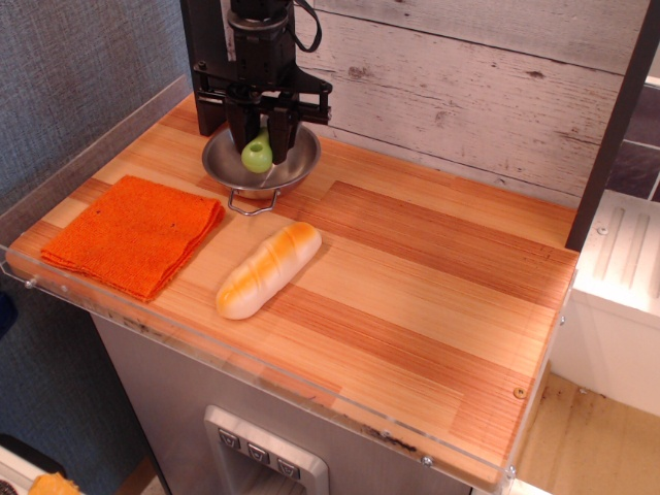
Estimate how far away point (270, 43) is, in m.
0.41
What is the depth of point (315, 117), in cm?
44.8
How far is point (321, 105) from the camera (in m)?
0.44
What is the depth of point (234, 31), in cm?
40.4
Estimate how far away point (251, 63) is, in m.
0.42
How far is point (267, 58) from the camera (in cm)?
41.8
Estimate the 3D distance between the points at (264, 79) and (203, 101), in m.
0.06
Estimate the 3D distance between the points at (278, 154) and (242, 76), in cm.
6.4
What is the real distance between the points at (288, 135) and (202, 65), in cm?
7.9
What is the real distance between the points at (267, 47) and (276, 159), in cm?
9.0
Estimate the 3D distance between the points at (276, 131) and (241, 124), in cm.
2.7
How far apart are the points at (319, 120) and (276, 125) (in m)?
0.03
